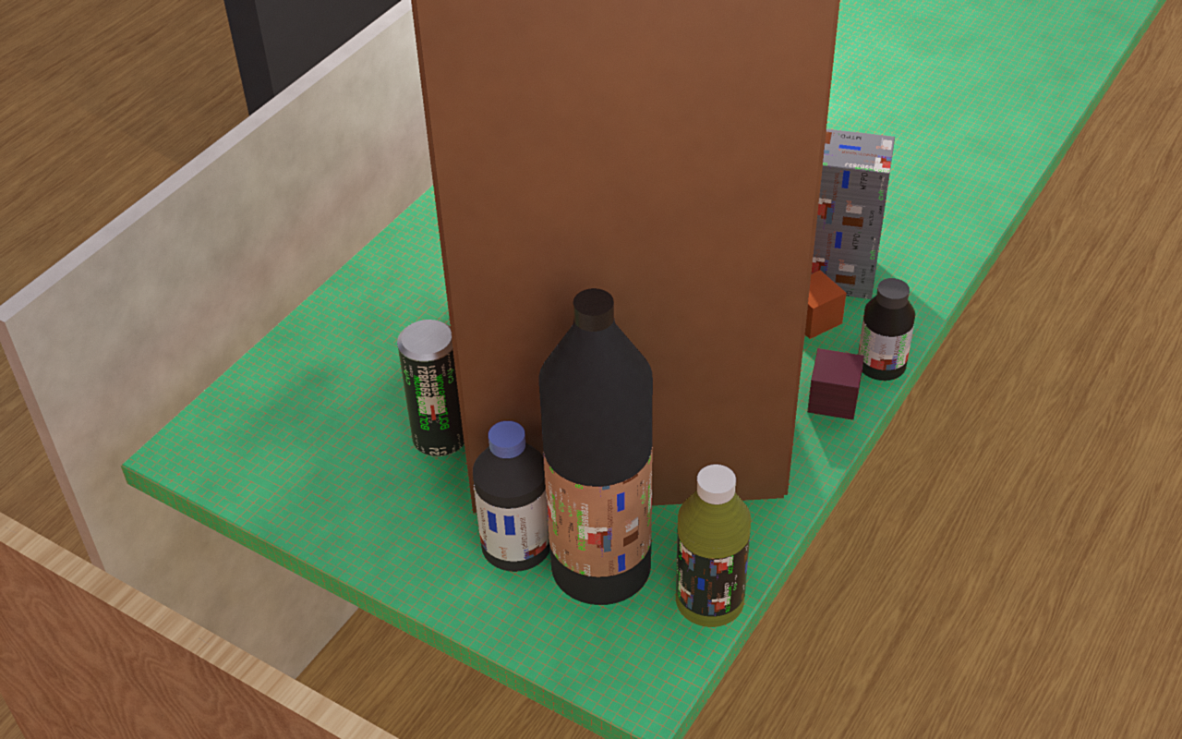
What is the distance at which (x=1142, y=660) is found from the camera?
2015 mm

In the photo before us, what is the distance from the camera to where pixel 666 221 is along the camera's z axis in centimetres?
113.4

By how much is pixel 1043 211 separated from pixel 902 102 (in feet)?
3.249

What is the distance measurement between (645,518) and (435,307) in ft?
1.401

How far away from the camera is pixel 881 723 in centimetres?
195.6

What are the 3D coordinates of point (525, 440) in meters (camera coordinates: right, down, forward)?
(-0.056, 0.061, 1.296)

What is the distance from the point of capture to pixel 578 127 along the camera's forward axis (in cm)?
106.9

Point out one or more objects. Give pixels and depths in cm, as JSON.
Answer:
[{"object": "cube", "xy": [824, 305], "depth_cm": 149.6}]

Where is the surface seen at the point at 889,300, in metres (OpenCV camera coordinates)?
(0.281, -0.065, 1.413)

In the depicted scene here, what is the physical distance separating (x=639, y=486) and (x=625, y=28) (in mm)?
375

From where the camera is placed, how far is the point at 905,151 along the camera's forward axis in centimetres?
173.8

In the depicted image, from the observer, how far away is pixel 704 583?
123.0cm

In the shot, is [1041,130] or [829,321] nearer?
[829,321]

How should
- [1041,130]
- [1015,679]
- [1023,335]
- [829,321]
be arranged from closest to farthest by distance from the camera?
[829,321] → [1041,130] → [1015,679] → [1023,335]

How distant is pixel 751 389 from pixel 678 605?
19.5cm

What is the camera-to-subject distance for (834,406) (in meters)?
1.431

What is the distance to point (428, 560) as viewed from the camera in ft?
4.358

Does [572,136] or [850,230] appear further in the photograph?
[850,230]
